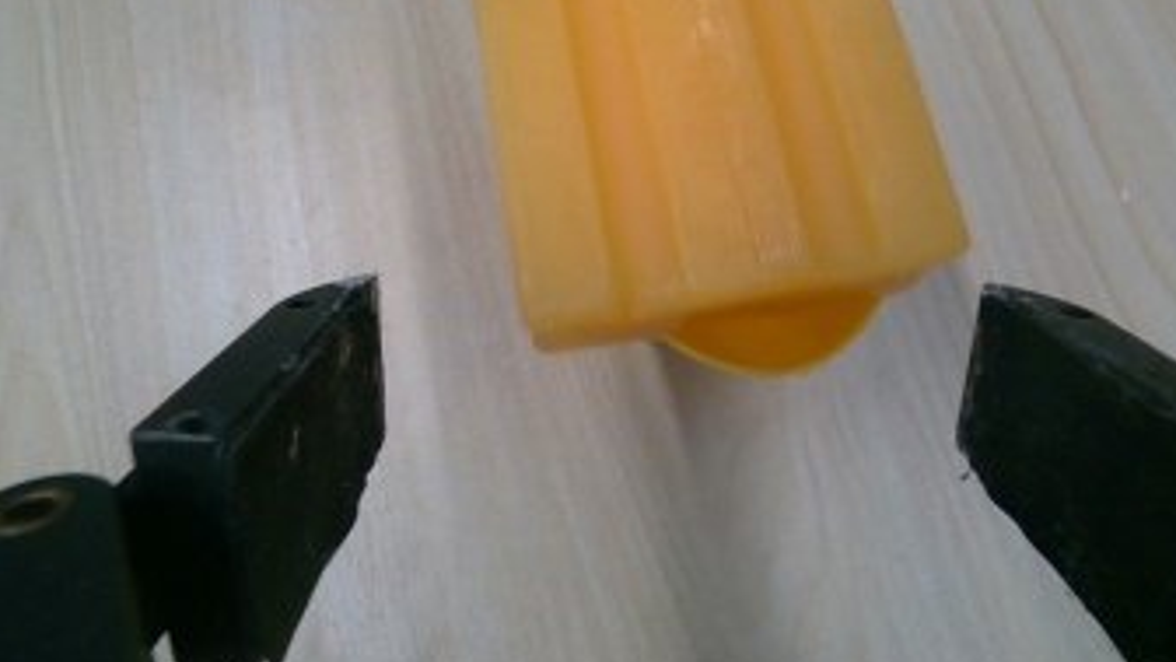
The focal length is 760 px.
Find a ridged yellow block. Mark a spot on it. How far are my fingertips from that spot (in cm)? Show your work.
Where the fingertips would meet: pixel (657, 306), depth ≈ 11.2 cm
Ridged yellow block: pixel (726, 176), depth ≈ 12.1 cm
Forward = object depth - fingertip depth = 12.1 - 11.2 = 0.9 cm
Right of the fingertips ≈ 1.2 cm
Down from the fingertips ≈ -2.0 cm
Distance = sqrt(forward^2 + right^2 + down^2) = sqrt(0.9^2 + 1.2^2 + (-2.0)^2) = 2.5 cm
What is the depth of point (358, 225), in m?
0.213
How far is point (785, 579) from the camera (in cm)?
18.6
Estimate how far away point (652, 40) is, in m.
0.128
